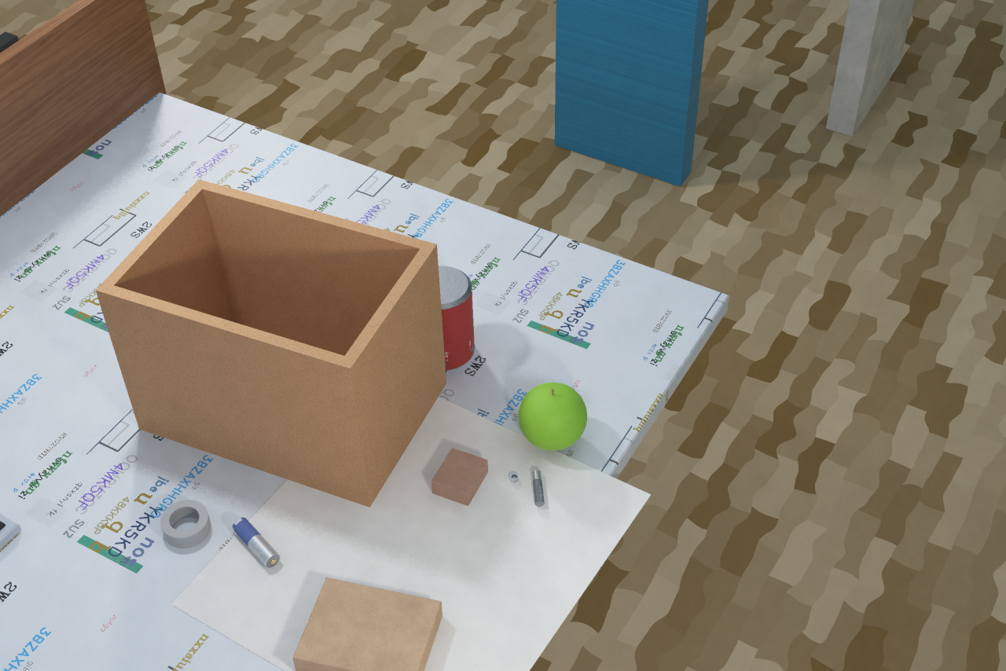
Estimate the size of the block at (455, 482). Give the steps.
Actual size ≈ 5.6 cm
Edges: (446, 498), (472, 455)
Size in the image = √((472 - 446)² + (498 - 455)²) = 50 px
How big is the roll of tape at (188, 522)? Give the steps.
Actual size ≈ 5.0 cm
Edges: (163, 531), (208, 516)
Size in the image = √((208 - 163)² + (531 - 516)²) = 47 px
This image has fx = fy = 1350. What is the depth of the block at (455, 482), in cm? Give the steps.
Depth = focal length × actual size / size in the image = 1350 × 5.6 / 50 = 151.2 cm
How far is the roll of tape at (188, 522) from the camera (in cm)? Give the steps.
Depth = focal length × actual size / size in the image = 1350 × 5.0 / 47 = 143.6 cm
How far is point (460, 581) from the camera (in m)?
1.41
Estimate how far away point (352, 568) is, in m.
1.42
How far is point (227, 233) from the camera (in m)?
1.56
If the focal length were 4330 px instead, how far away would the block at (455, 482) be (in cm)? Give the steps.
Depth = focal length × actual size / size in the image = 4330 × 5.6 / 50 = 485.0 cm
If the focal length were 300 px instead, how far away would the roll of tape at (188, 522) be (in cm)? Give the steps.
Depth = focal length × actual size / size in the image = 300 × 5.0 / 47 = 31.9 cm
